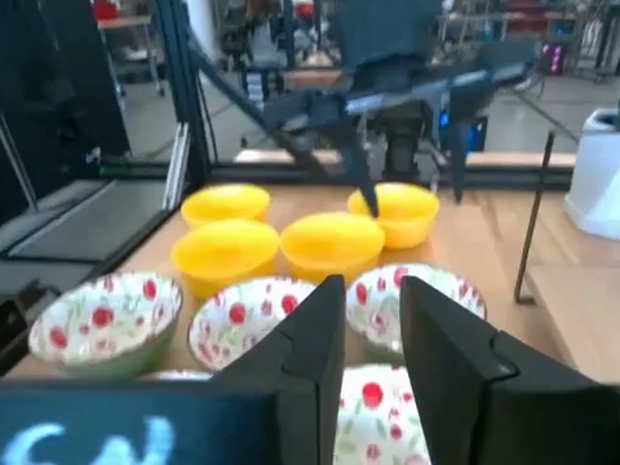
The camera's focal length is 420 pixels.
### Where along the depth axis is pixel (13, 235), counting from the camera?
1: 274 centimetres 2: 160 centimetres
1: 274 centimetres

### Verify: pixel (491, 319) has smaller depth from the camera than pixel (490, 190).
1: No 2: Yes
2: Yes

### Does the camera see pixel (231, 319) at a greater distance than pixel (54, 262)?
1: Yes 2: No
2: No

### What is the distance between pixel (231, 319) and pixel (301, 348), measured point to point?
1: 17 centimetres 2: 26 centimetres 3: 38 centimetres
3: 38 centimetres

### Where along the depth axis is pixel (74, 246), counting from the camera?
1: 254 centimetres 2: 152 centimetres
1: 254 centimetres

### Estimate the camera's range to pixel (301, 348).
1: 11 centimetres 2: 7 centimetres
2: 7 centimetres

